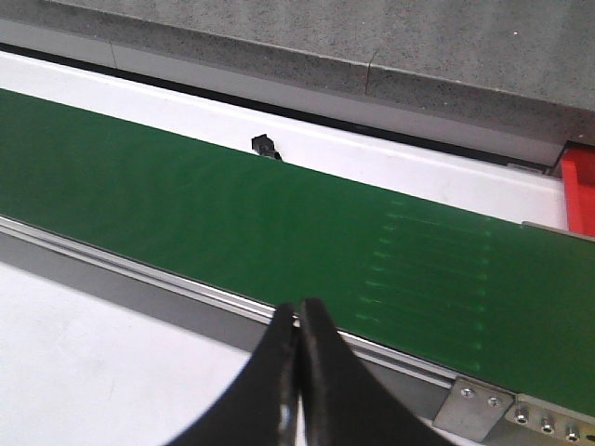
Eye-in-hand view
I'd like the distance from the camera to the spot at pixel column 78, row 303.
385 millimeters
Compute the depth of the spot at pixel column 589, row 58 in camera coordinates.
537 millimeters
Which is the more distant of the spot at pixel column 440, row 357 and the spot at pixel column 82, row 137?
the spot at pixel column 82, row 137
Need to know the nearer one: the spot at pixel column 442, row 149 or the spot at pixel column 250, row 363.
the spot at pixel column 250, row 363
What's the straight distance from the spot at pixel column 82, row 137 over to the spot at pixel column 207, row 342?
229 millimeters
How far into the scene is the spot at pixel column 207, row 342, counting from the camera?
363 millimeters
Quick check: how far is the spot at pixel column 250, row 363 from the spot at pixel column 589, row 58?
609 millimeters
